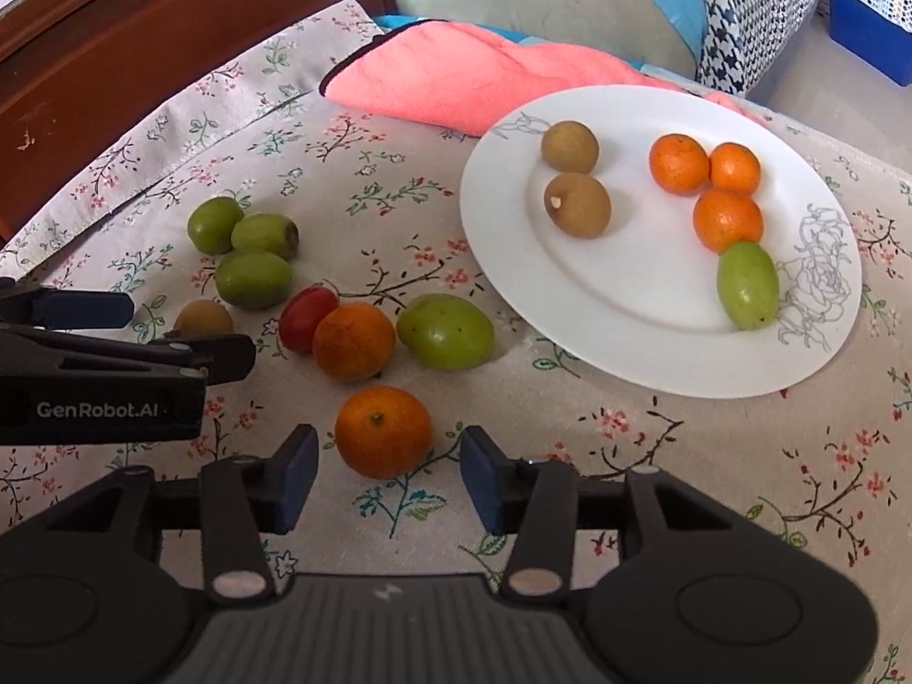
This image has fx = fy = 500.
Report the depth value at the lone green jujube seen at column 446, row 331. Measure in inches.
7.0 inches
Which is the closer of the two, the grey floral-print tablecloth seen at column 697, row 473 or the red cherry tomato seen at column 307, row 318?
The grey floral-print tablecloth
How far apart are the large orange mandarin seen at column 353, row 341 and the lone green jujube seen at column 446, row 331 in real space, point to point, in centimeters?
3.4 centimeters
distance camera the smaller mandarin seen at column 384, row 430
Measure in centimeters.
15.8 centimeters
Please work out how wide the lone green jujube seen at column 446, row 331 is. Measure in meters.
0.034 meters
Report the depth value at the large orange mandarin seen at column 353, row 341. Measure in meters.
0.183 meters
